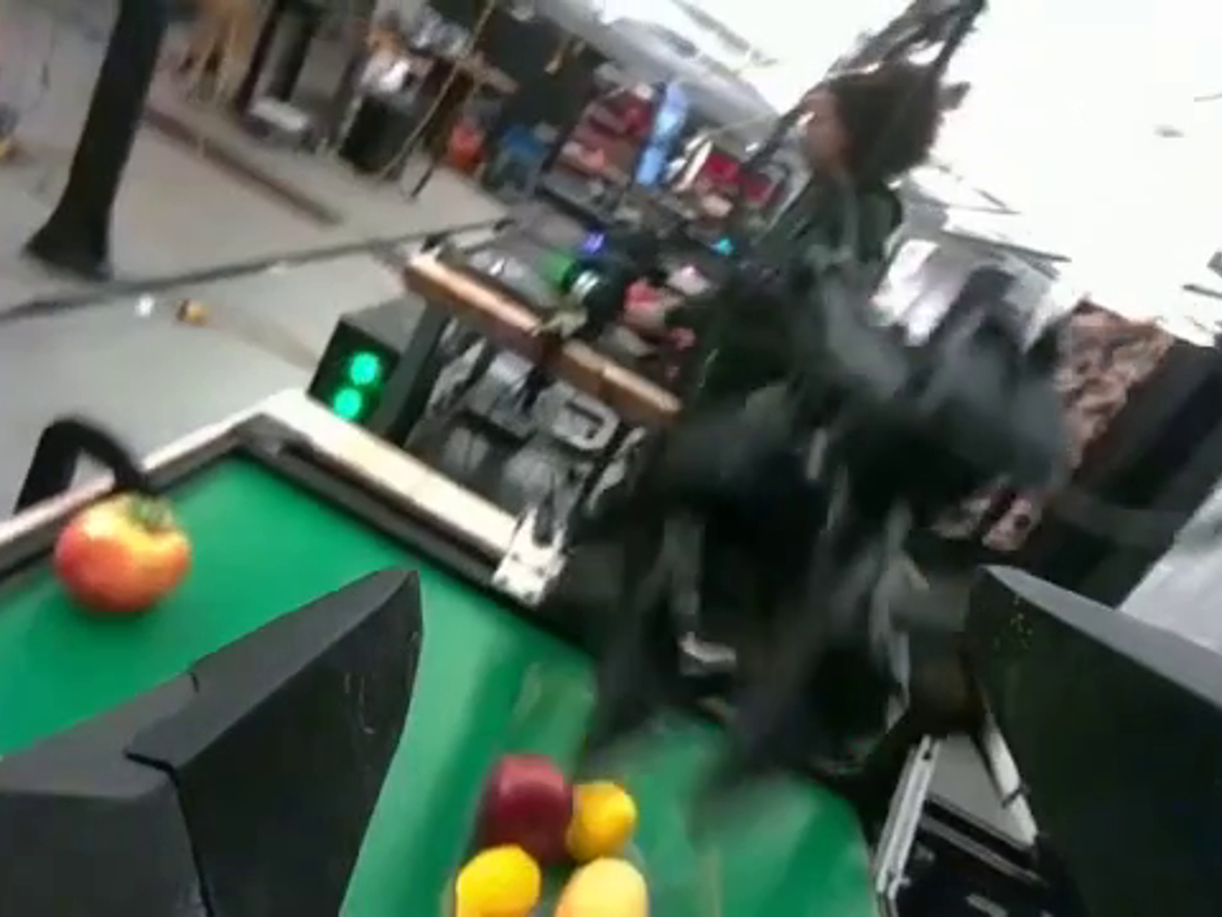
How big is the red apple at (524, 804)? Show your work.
True span ≈ 6.0 cm
Edges: (485, 795), (571, 815)
Span in pixels = √((571 - 485)² + (815 - 795)²) = 88 px
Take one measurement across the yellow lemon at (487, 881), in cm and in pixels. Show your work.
True span ≈ 5.1 cm
Edges: (456, 881), (540, 881)
Span in pixels = 540 - 456 = 84 px
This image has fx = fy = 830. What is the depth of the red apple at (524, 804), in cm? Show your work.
Distance = focal length × true span / span in pixels = 830 × 6.0 / 88 = 56.6 cm
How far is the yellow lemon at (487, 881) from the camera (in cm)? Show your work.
Distance = focal length × true span / span in pixels = 830 × 5.1 / 84 = 50.4 cm
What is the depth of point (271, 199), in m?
4.577
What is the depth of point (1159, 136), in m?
3.915
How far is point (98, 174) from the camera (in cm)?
278.4
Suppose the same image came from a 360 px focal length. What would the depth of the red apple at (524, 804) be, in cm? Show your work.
Distance = focal length × true span / span in pixels = 360 × 6.0 / 88 = 24.5 cm
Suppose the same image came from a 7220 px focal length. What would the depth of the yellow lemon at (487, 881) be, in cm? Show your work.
Distance = focal length × true span / span in pixels = 7220 × 5.1 / 84 = 438.4 cm
